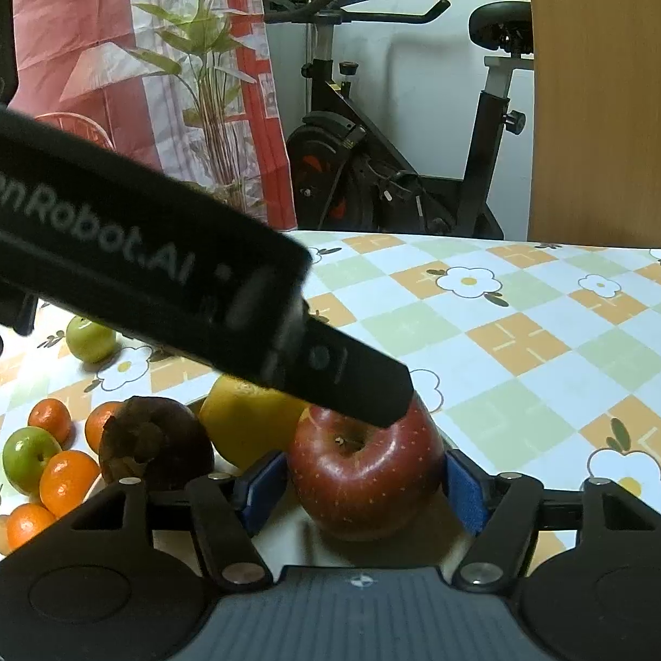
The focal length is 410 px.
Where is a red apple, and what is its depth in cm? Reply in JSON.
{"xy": [359, 478], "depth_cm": 12.0}
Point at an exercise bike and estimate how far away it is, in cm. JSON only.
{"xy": [353, 182], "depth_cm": 109.8}
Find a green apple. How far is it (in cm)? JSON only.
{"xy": [91, 341], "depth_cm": 27.9}
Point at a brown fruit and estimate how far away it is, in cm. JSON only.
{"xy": [154, 439], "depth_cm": 14.8}
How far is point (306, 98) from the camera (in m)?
1.248
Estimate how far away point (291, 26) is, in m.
1.119
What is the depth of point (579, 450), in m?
0.187
